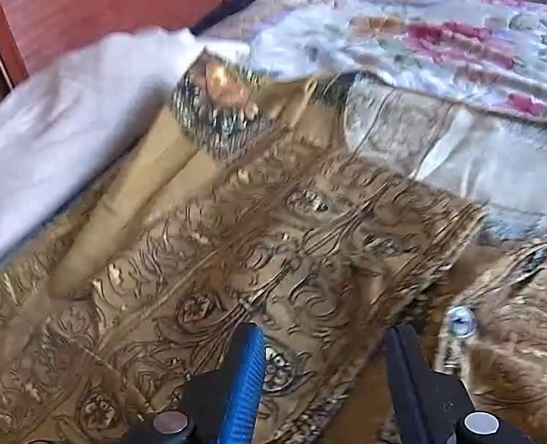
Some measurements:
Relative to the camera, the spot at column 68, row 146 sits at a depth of 27.7 cm.
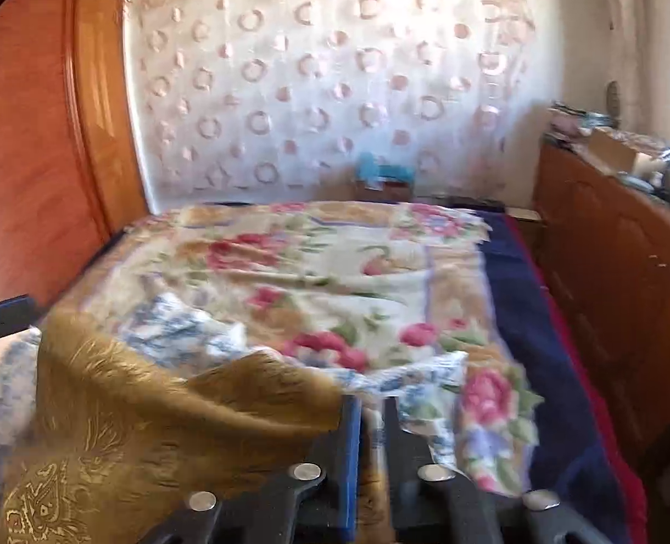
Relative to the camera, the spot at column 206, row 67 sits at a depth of 160.0 cm.
